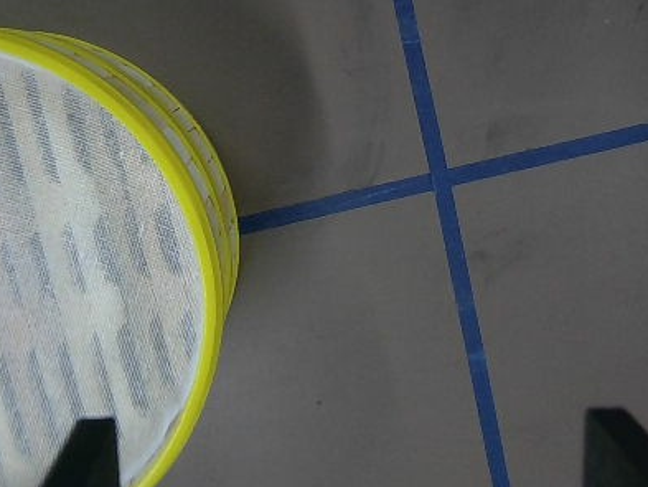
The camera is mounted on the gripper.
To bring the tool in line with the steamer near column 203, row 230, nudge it left.
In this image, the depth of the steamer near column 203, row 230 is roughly 0.292 metres.
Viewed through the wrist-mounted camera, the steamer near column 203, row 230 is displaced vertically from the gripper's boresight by 0.014 metres up.
